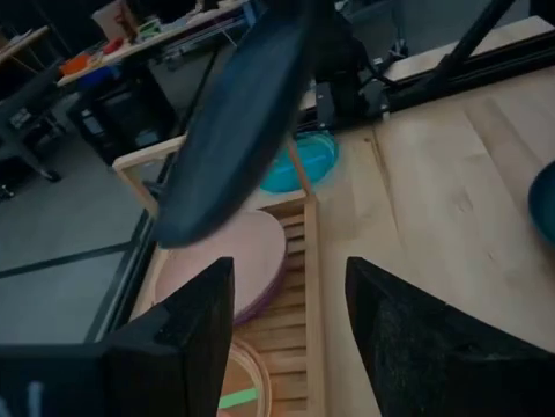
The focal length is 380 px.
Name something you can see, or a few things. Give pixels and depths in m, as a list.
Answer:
- pink plate (251,249): 0.515 m

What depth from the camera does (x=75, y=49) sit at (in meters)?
3.929

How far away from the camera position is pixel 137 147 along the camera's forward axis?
10.901ft

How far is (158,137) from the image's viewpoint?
3.250 meters

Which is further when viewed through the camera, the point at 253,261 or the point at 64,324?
the point at 64,324

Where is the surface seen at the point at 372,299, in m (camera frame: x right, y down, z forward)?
(0.022, 0.021, 0.087)

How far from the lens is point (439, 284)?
1.328 ft

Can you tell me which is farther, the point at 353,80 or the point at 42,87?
the point at 42,87

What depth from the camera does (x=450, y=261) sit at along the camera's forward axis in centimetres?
42.0

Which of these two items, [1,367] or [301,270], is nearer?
[1,367]

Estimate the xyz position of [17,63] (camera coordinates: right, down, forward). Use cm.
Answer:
(-262.7, -147.0, 366.5)

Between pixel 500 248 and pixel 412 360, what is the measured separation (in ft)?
1.318

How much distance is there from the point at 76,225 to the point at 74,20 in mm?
2395

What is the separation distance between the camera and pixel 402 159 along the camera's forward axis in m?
0.568

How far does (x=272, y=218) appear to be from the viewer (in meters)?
0.515

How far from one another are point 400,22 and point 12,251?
11.193 feet

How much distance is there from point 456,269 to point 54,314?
7.603 ft

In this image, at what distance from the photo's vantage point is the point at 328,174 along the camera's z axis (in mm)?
606
